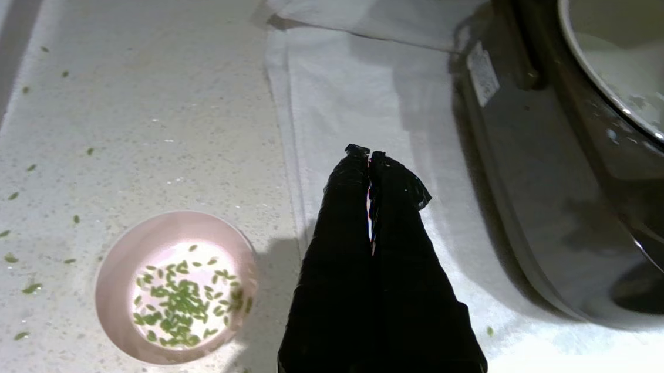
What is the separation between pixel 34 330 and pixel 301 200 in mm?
247

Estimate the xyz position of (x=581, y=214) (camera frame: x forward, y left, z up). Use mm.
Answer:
(288, -188, -21)

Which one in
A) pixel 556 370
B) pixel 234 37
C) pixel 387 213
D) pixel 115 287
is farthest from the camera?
pixel 234 37

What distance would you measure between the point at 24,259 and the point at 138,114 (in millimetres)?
171

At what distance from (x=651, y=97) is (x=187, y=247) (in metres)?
0.52

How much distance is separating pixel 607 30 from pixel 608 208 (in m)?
0.26

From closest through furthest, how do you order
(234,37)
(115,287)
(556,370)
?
(115,287) < (556,370) < (234,37)

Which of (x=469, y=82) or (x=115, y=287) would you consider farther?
(x=469, y=82)

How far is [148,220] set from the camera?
1.014 feet

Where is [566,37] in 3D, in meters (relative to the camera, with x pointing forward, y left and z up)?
(0.313, -0.190, 0.120)

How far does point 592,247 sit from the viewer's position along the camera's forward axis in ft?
0.93

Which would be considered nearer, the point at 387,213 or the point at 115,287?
the point at 387,213

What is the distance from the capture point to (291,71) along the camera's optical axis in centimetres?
45.4

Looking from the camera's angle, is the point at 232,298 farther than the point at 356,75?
No

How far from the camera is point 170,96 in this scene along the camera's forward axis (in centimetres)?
41.8

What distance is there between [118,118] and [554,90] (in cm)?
40.7

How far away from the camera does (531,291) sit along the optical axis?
0.39m

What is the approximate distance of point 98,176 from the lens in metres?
0.36

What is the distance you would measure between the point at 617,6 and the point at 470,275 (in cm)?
32.1

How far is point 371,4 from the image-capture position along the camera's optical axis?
1.612 ft

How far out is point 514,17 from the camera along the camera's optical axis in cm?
34.7

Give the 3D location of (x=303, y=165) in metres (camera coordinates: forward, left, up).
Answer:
(0.410, 0.031, 0.022)

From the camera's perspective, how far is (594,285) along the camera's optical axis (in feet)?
0.97
